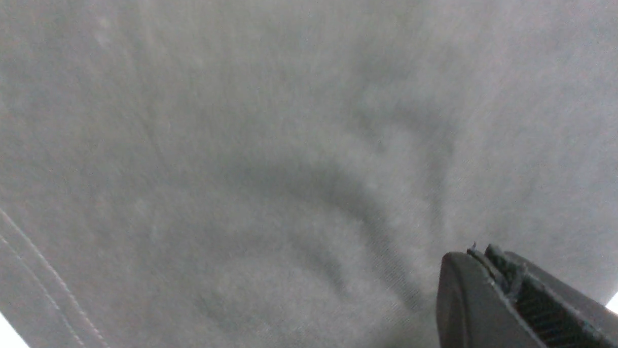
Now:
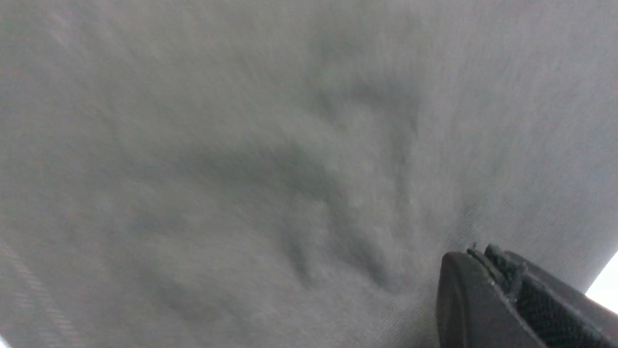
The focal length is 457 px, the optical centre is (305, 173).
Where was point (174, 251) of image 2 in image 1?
[211, 260]
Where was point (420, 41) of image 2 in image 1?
[459, 71]
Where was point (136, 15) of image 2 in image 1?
[183, 25]
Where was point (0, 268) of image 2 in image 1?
[28, 269]
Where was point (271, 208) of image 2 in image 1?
[309, 222]
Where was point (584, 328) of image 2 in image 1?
on the gripper
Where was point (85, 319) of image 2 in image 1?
[116, 324]
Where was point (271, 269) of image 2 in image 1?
[307, 282]
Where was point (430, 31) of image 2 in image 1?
[468, 62]
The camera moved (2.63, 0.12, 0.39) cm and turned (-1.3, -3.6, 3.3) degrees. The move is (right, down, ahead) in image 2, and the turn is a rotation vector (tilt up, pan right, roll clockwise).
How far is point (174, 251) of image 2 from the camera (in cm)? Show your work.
In image 1: (211, 260)
Lens distortion: small
Without the rotation = (211, 260) rotated by (1.3, 3.6, -3.3) degrees = (246, 253)
Parallax in x = 246 − 174 = 72 px
Pixels from centre = 246 − 305 = -59 px
Depth = (focal length × move right − pixels from centre × move ahead) ÷ parallax = (457 × 2.63 − (-59) × 0.39) ÷ 72 = (1201.91 − (-23.01)) ÷ 72 = 1224.92 ÷ 72 = 17.0 cm
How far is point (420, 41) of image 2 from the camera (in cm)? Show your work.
In image 1: (459, 71)
Lens distortion: small
Without the rotation = (459, 71) rotated by (1.3, 3.6, -3.3) degrees = (486, 48)
Parallax in x = 486 − 420 = 66 px
Pixels from centre = 486 − 305 = 181 px
Depth = (focal length × move right − pixels from centre × move ahead) ÷ parallax = (457 × 2.63 − 181 × 0.39) ÷ 66 = (1201.91 − 70.59) ÷ 66 = 1131.32 ÷ 66 = 17.1 cm
